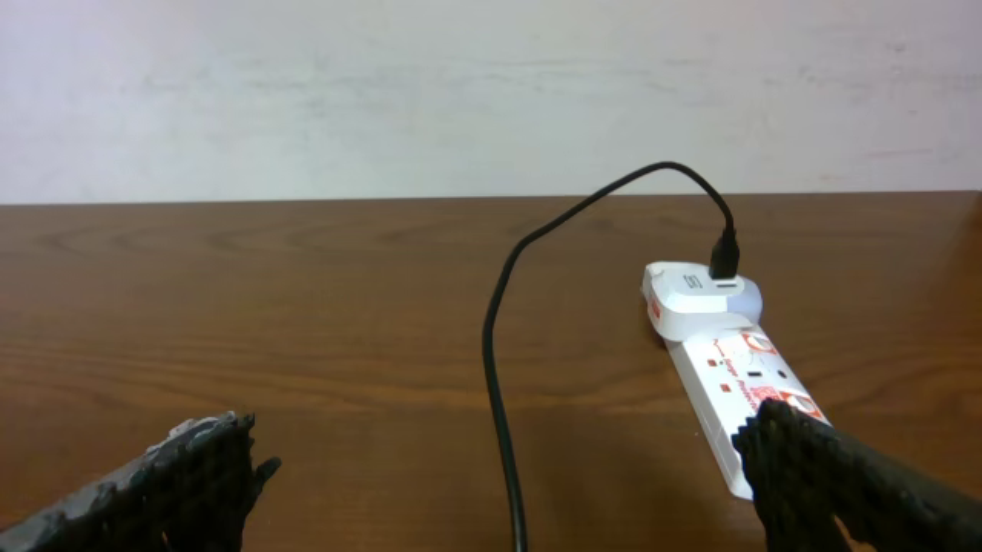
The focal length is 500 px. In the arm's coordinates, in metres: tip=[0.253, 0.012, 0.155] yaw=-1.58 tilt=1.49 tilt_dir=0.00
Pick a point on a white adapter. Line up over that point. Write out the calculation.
White adapter: pixel (703, 308)
Going straight down, the gripper lands: below the image
Error right in the image ~ 0.137 m
Error up in the image ~ 0.210 m
Image right, in the arm's axes = (cos(yaw), sin(yaw)) = (cos(-1.58), sin(-1.58)) = (-0.009, -1.000)
Image up, in the arm's axes = (-sin(yaw), cos(yaw)) = (1.000, -0.009)
Move = error right * image right + error up * image up = 0.137 * (-0.009, -1.000) + 0.210 * (1.000, -0.009) = (0.209, -0.139) m
Goal = tip + move = (0.253, 0.012) + (0.209, -0.139) = (0.462, -0.127) m
Distance to move = sqrt(0.209**2 + (-0.139)**2) = 0.251 m
Lined up before moving (within 0.02 m)? 0.251 >= 0.02, so no
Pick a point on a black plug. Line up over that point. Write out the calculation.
Black plug: pixel (724, 261)
Going straight down, the gripper lands: below the image
Error right in the image ~ 0.155 m
Error up in the image ~ 0.231 m
Image right, in the arm's axes = (cos(yaw), sin(yaw)) = (cos(-1.58), sin(-1.58)) = (-0.009, -1.000)
Image up, in the arm's axes = (-sin(yaw), cos(yaw)) = (1.000, -0.009)
Move = error right * image right + error up * image up = 0.155 * (-0.009, -1.000) + 0.231 * (1.000, -0.009) = (0.230, -0.157) m
Goal = tip + move = (0.253, 0.012) + (0.230, -0.157) = (0.483, -0.145) m
Distance to move = sqrt(0.230**2 + (-0.157)**2) = 0.278 m
Lined up before moving (within 0.02 m)? 0.278 >= 0.02, so no
